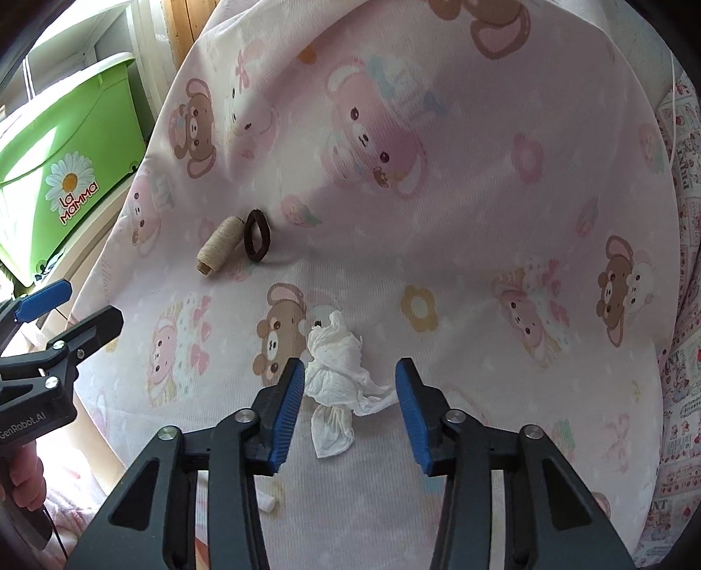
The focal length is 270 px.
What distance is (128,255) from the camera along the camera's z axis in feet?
0.658

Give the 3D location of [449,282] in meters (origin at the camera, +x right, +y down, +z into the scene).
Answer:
(0.070, -0.009, 0.182)

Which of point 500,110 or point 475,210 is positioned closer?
point 500,110

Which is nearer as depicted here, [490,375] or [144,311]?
[490,375]

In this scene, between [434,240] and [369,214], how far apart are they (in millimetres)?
45

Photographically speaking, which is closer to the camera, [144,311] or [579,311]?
[579,311]

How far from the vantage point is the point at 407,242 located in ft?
0.578

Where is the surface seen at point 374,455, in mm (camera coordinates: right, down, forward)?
(13, 84, 122)

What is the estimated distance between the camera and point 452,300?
176 mm

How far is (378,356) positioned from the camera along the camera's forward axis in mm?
157

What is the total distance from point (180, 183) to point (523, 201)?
0.283 meters

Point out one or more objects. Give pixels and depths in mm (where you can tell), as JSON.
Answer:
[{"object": "small white scrap", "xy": [268, 504], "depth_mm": 106}, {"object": "pink bear-print bed sheet", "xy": [438, 219], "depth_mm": 155}, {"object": "crumpled white tissue", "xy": [334, 381], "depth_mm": 130}, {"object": "patterned pillow", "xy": [683, 262]}]

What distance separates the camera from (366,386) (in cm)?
13.2

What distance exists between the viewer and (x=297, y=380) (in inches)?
4.09

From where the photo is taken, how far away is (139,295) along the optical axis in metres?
0.202

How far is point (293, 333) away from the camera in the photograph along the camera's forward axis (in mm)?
169

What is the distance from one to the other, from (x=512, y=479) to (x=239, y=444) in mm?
82

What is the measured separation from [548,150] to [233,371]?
0.224 m
